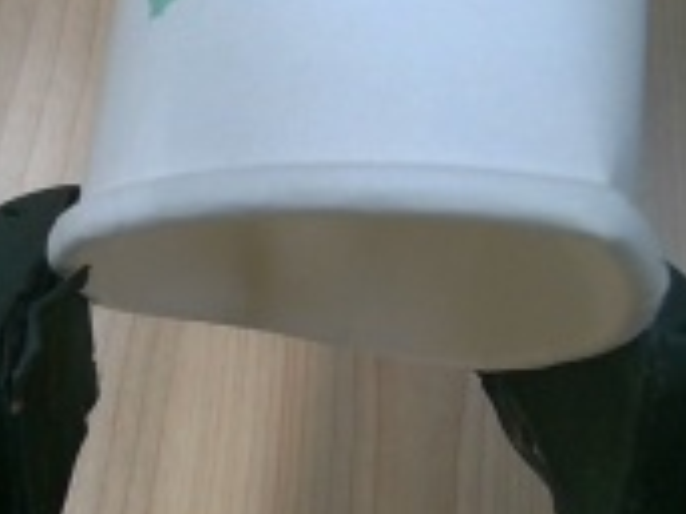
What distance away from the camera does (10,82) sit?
0.223m

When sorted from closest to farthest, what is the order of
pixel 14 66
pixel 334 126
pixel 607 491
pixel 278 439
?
pixel 334 126 → pixel 607 491 → pixel 278 439 → pixel 14 66

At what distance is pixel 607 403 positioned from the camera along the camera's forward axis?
85 millimetres

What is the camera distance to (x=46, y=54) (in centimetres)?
22.8

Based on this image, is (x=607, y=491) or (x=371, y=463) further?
(x=371, y=463)

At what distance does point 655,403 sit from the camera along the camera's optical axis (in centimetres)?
8.0

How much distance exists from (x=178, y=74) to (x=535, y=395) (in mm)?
53

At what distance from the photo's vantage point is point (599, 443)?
86 mm

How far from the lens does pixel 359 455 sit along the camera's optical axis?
196 mm

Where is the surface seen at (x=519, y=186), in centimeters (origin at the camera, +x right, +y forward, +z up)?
(1.2, 6.4, 0.5)

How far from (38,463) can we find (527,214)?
0.050 meters

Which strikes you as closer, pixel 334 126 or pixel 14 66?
pixel 334 126

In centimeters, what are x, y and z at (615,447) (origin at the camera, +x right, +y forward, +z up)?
(2.5, 8.3, -1.8)

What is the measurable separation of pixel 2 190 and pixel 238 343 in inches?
2.82

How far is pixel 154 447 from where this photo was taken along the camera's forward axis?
190mm

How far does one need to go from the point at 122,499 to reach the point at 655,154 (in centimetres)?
16.2

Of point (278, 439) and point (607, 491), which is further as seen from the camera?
point (278, 439)

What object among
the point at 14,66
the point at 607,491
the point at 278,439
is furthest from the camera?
the point at 14,66

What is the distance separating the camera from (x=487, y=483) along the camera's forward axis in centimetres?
19.8

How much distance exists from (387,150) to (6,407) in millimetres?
40

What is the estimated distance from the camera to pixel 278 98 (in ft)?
0.215

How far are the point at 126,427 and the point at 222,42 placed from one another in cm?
14.0

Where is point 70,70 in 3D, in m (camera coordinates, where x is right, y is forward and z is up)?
(-0.074, 0.227, 0.050)
